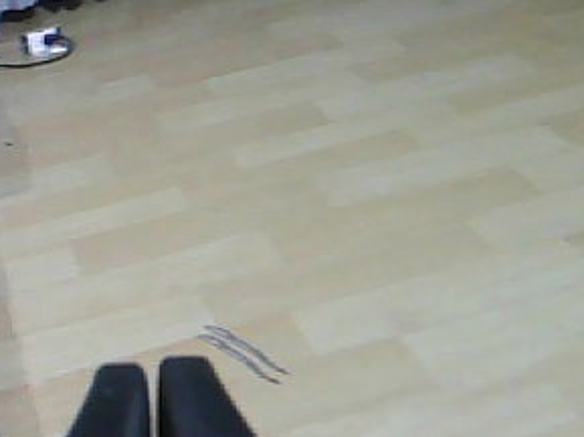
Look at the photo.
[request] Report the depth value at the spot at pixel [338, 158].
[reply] 2065 millimeters
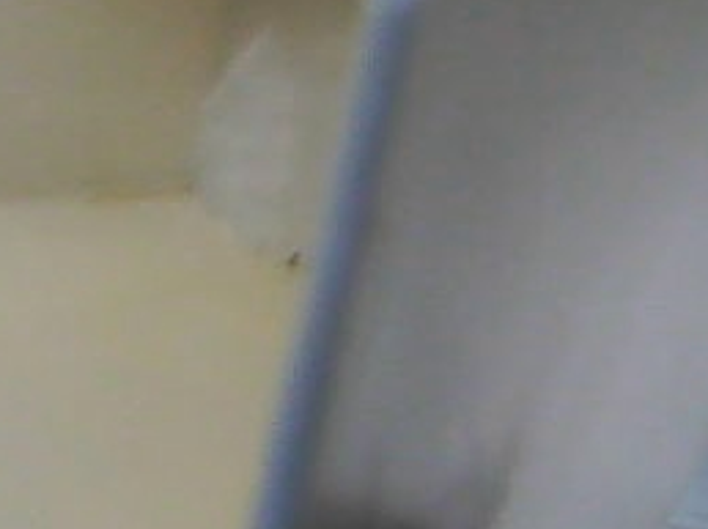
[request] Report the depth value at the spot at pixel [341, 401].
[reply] 91 millimeters
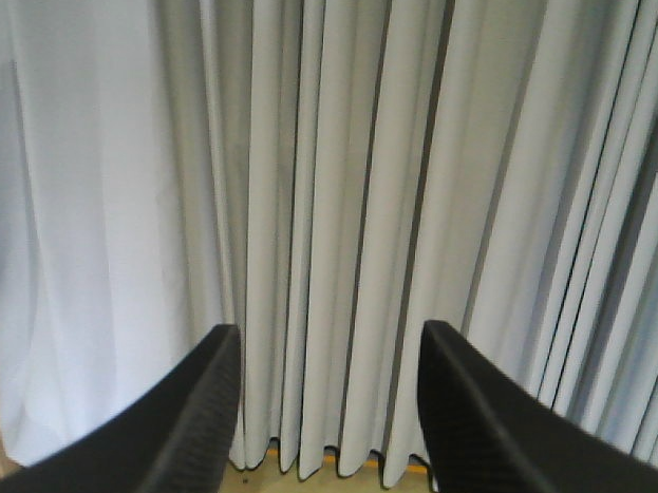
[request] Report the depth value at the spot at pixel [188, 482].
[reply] 80 millimeters
